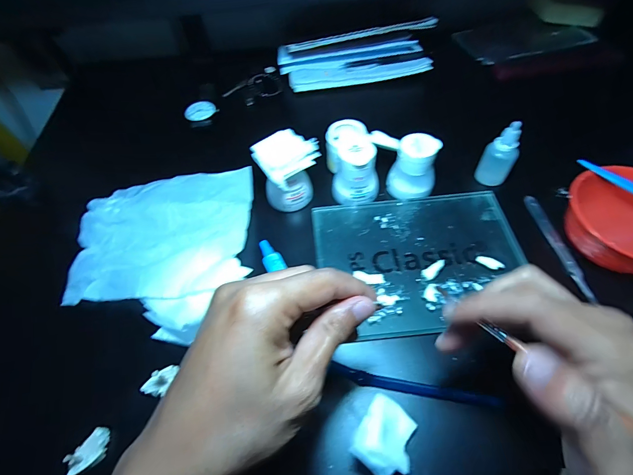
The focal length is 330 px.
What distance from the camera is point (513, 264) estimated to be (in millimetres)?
319

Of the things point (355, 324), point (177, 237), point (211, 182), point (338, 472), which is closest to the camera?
point (355, 324)

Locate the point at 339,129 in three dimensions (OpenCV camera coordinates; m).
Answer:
(0.027, -0.122, 0.379)

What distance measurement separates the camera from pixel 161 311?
0.305 meters

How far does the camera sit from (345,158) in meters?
0.337

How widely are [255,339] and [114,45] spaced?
0.625 metres

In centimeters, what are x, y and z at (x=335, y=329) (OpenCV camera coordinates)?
(1.0, 5.0, 18.1)

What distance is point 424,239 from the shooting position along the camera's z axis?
33.6cm

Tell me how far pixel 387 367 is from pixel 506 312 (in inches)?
5.45

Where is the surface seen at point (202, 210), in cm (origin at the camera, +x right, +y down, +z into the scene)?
(-12.4, -2.9, 36.6)

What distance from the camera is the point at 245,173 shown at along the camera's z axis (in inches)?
16.14

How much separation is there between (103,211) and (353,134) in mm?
288

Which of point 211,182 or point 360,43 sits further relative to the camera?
point 360,43

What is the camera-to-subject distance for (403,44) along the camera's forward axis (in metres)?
0.513

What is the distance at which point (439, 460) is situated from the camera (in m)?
0.238

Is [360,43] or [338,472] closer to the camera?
[338,472]

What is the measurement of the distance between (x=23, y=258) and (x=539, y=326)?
22.18 inches

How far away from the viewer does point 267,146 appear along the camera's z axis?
0.339m

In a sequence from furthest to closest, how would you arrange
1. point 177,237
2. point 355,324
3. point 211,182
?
point 211,182
point 177,237
point 355,324

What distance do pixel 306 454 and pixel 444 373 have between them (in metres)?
0.127

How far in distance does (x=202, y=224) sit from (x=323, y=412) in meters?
0.218

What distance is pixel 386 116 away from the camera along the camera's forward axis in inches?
22.12

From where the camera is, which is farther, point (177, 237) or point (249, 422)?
point (177, 237)
